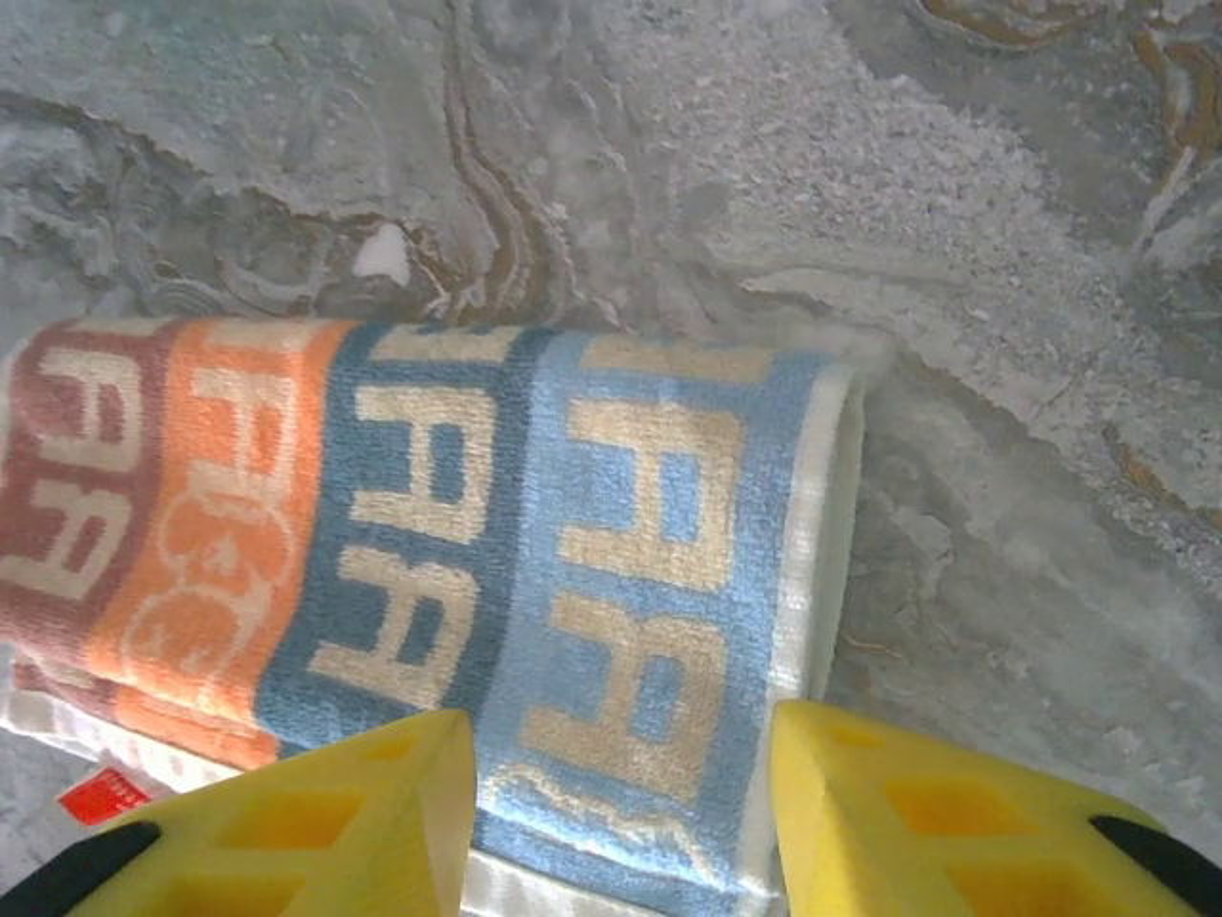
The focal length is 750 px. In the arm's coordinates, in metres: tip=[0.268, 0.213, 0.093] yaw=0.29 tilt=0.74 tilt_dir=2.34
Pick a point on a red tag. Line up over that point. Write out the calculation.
Red tag: pixel (107, 791)
Spot straight below the gripper: (730, 695)
Gap right in the image: about -0.202 m
Gap up in the image: about -0.037 m
Image right, in the arm's axes = (cos(yaw), sin(yaw)) = (cos(0.29), sin(0.29)) = (0.958, 0.286)
Image up, in the arm's axes = (-sin(yaw), cos(yaw)) = (-0.286, 0.958)
Move = gap right * image right + gap up * image up = -0.202 * (0.958, 0.286) + (-0.037) * (-0.286, 0.958) = (-0.183, -0.093) m
Goal = tip + move = (0.268, 0.213) + (-0.183, -0.093) = (0.085, 0.120) m
Distance to move = sqrt((-0.183)^2 + (-0.093)^2) = 0.205 m
Already lined up (within 0.02 m)? 0.205 >= 0.02, so no
